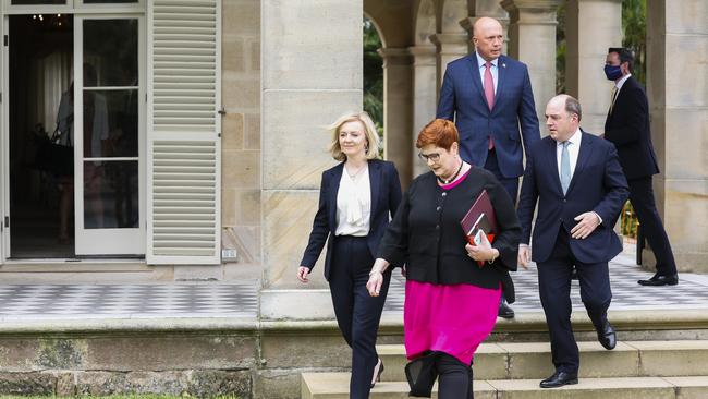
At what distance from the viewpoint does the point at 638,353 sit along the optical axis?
9.53m

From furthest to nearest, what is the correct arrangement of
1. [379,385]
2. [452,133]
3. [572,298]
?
[572,298] → [379,385] → [452,133]

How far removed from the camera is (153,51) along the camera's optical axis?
12.6 m

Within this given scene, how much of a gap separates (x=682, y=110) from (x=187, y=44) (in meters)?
4.63

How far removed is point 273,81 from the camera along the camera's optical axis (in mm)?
9719

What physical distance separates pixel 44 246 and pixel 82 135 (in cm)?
198

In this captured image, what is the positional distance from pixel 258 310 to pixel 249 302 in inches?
49.0

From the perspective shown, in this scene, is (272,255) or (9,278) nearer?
(272,255)

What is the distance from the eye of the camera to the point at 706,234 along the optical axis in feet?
44.5

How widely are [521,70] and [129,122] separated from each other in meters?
4.61

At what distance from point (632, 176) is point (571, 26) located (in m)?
5.22

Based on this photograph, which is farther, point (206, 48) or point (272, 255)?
point (206, 48)

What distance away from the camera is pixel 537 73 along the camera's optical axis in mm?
17188

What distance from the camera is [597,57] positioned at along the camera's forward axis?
16953 mm

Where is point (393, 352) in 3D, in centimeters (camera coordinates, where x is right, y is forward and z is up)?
(26, 942, -100)

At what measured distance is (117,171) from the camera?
510 inches

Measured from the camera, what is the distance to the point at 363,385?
8469 mm

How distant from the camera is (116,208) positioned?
1296 centimetres

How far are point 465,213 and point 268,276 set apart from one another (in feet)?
8.42

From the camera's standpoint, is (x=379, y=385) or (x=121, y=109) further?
(x=121, y=109)

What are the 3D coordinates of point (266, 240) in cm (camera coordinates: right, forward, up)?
(-59, 976, -28)

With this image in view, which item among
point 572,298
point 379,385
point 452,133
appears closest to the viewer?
point 452,133

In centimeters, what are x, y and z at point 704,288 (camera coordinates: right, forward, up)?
(289, 1196, -73)
